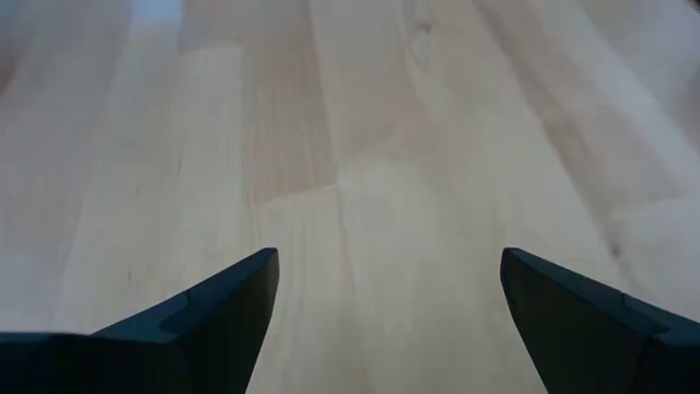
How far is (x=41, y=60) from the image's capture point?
27.0 cm

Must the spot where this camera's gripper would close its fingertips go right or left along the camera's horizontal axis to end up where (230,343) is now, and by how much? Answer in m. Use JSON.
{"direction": "left", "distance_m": 0.036}

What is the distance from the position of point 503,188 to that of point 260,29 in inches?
7.24

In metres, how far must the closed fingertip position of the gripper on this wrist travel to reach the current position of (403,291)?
0.034

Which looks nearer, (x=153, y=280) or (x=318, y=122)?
(x=153, y=280)

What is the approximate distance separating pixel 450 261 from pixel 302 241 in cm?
6.3

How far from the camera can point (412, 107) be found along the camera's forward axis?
0.177 metres

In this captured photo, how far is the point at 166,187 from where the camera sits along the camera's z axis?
0.186 m

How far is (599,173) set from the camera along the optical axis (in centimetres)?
14.4

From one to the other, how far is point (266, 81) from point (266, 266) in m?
0.146

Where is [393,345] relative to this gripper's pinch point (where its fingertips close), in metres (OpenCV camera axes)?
(0.005, 0.034, 0.021)

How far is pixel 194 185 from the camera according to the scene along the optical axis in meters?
0.182

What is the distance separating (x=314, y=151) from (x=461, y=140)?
0.070m

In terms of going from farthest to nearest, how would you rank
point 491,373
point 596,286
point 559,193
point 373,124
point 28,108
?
point 28,108 → point 373,124 → point 559,193 → point 491,373 → point 596,286

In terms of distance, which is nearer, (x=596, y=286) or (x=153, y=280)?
(x=596, y=286)

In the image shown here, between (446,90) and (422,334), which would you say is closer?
(422,334)

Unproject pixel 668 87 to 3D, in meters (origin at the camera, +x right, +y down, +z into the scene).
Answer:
(0.140, -0.050, 0.156)

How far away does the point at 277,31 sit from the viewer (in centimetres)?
22.7

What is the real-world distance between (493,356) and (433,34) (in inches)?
6.50

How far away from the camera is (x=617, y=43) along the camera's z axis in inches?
6.73

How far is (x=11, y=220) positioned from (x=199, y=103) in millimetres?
123

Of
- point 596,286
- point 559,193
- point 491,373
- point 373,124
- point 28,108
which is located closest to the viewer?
point 596,286

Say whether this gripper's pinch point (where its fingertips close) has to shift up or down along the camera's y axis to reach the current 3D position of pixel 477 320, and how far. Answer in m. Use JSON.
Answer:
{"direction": "down", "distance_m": 0.024}

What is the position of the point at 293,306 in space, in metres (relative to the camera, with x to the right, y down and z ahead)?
(-0.024, 0.043, 0.144)

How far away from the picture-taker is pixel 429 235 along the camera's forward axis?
0.146 metres

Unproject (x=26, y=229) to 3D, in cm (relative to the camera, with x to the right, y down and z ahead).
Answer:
(-17.9, 1.6, 19.3)

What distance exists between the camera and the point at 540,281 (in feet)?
0.278
